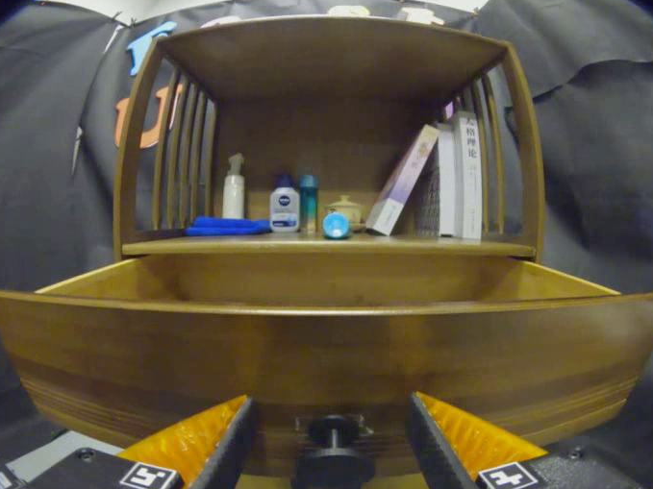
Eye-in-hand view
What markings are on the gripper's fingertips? They have black and white square markers on them.
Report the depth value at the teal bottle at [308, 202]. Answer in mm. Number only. 654
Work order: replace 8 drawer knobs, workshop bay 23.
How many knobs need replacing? The work order calls for 8 drawer knobs.
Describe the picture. A robot gripper faces a wooden cabinet with a pulled-out drawer below a shelf of bottles, books, a blue cloth and a small lidded pot, with dark sheeting behind.
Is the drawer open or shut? The drawer is open.
